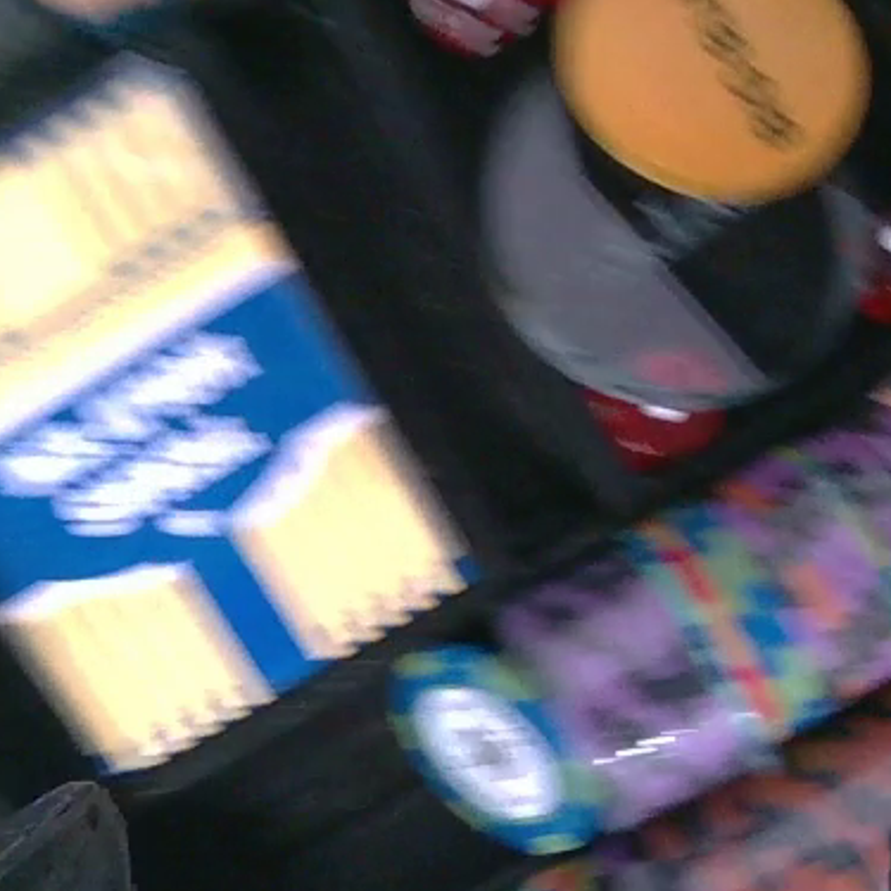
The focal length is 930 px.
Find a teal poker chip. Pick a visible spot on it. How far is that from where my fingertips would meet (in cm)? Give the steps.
Where the fingertips would meet: pixel (509, 843), depth ≈ 9.5 cm
Teal poker chip: pixel (469, 716), depth ≈ 14.7 cm
Forward = object depth - fingertip depth = 14.7 - 9.5 = 5.2 cm
Right of the fingertips ≈ -0.6 cm
Down from the fingertips ≈ -0.2 cm
Distance = √(forward² + right² + down²) = √(5.2² + (-0.6)² + (-0.2)²) = 5.2 cm
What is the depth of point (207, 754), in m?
0.152
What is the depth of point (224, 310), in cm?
14.5
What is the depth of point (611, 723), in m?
0.136
